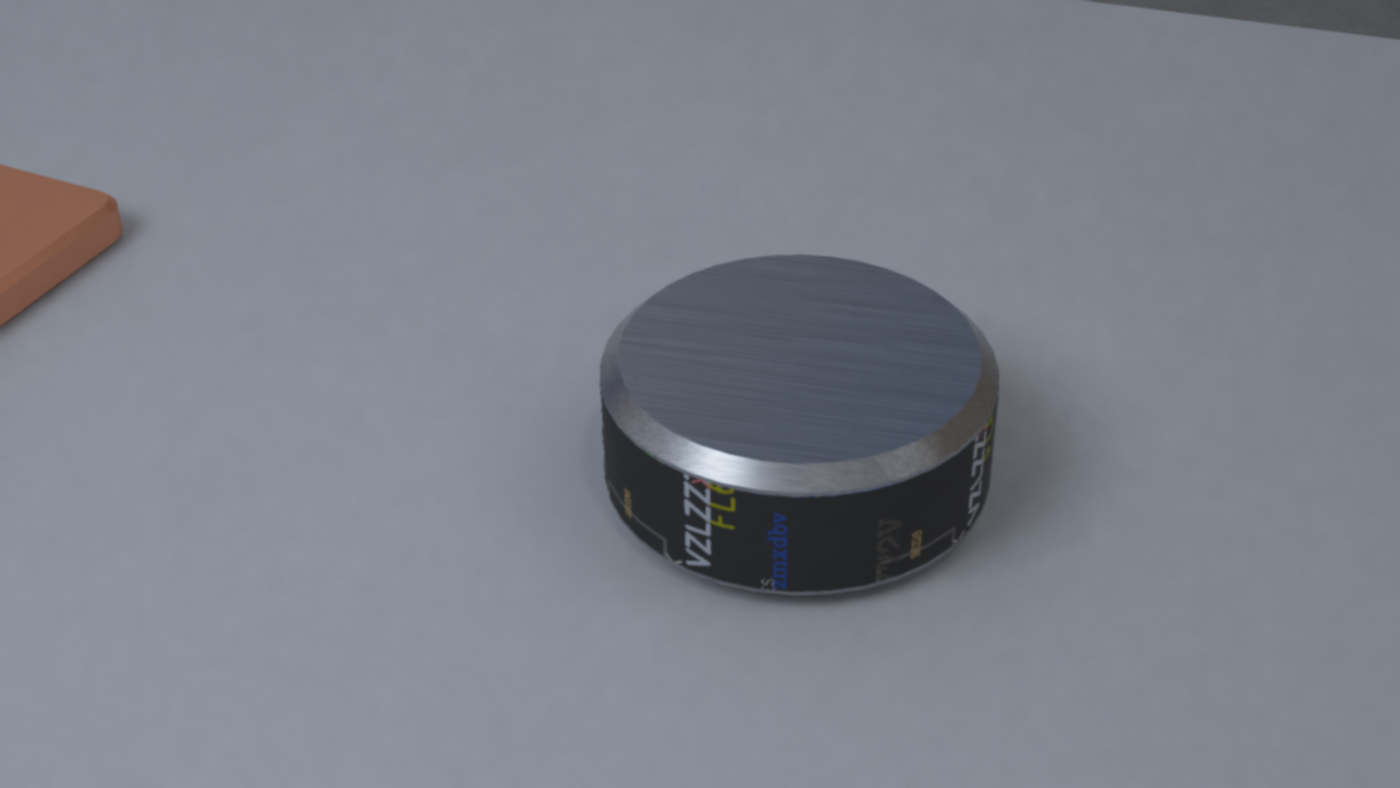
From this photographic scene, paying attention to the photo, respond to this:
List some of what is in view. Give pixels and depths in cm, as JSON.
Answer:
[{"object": "can", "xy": [798, 424], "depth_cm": 38.7}]

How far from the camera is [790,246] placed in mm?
508

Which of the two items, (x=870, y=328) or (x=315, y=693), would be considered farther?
(x=870, y=328)

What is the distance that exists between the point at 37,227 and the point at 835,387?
22.7 centimetres

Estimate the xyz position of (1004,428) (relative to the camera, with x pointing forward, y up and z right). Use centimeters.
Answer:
(44.3, -0.8, 7.0)

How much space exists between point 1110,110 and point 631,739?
284mm

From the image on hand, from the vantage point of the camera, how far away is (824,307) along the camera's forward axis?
42.1 centimetres

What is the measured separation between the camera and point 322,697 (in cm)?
37.6

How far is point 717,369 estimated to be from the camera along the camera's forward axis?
403mm

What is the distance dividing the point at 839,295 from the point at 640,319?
0.146 ft

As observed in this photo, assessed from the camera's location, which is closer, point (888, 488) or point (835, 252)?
point (888, 488)

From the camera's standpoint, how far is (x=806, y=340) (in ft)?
1.35

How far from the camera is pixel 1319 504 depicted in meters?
0.42

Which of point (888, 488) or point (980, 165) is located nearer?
point (888, 488)

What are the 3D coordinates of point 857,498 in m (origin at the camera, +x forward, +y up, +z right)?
(0.378, -0.021, 0.031)

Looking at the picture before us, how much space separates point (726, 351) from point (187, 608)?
4.88 inches

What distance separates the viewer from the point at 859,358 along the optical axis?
1.330ft

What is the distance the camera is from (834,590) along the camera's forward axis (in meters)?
0.39
